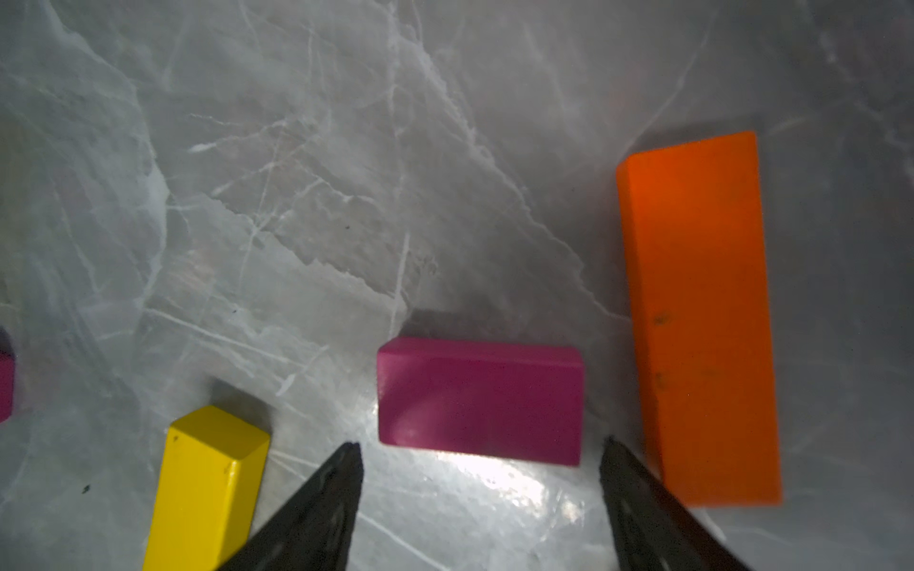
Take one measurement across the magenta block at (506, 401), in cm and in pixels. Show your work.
True size ≈ 6.1 cm
Edges: (377, 393), (584, 407)
Size in pixels = sqrt((584 - 377)^2 + (407 - 393)^2) = 207 px
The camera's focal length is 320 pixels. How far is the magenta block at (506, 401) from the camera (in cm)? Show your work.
Distance from the camera = focal length * true size / size in pixels = 320 * 6.1 / 207 = 9.4 cm
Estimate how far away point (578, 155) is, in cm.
9.6
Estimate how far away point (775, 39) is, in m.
0.086
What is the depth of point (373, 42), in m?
0.103
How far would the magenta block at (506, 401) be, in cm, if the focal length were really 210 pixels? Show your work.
Distance from the camera = focal length * true size / size in pixels = 210 * 6.1 / 207 = 6.2 cm
